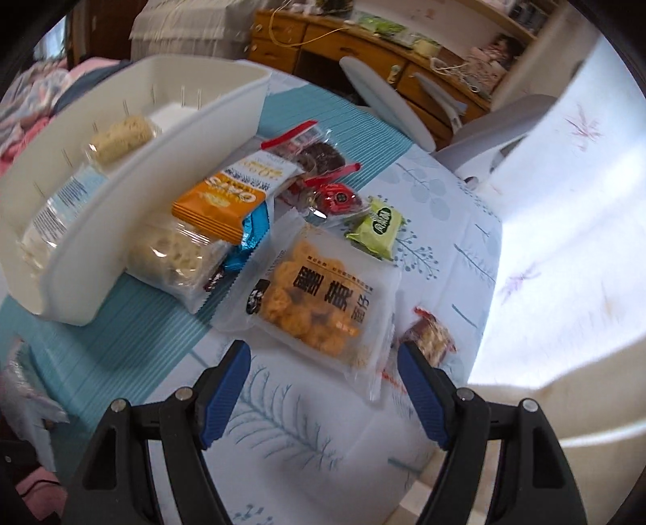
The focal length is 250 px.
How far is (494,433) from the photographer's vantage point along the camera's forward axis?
58 mm

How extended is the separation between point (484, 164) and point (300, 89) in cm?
40.4

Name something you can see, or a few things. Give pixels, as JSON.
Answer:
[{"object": "blue label", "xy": [61, 206]}, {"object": "pale rice cracker", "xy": [121, 139]}]

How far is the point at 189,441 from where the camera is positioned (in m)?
0.051

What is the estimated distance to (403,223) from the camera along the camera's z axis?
26.4 cm

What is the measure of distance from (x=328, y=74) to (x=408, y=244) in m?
1.436

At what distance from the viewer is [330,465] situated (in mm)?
155

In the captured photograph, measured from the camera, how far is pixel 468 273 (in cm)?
27.3

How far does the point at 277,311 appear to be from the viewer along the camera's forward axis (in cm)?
15.5

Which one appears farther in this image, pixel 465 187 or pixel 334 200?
pixel 465 187

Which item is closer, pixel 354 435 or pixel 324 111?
pixel 354 435

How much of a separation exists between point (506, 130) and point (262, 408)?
0.522m

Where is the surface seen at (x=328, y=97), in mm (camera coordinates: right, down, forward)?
(8, -323, 356)

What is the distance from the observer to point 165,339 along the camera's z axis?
16.0 centimetres

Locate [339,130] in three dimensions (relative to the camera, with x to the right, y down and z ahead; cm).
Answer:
(2.2, -21.8, 31.6)

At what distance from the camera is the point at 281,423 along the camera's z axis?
6.32 inches

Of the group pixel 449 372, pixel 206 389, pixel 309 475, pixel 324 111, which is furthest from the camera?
pixel 324 111

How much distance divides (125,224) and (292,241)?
13.3cm
